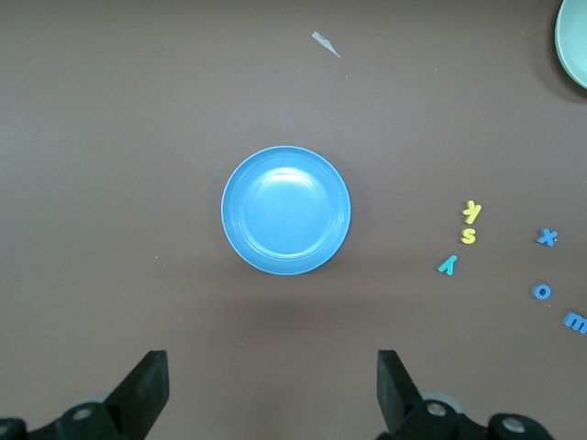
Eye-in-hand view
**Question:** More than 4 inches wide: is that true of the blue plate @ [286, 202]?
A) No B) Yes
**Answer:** B

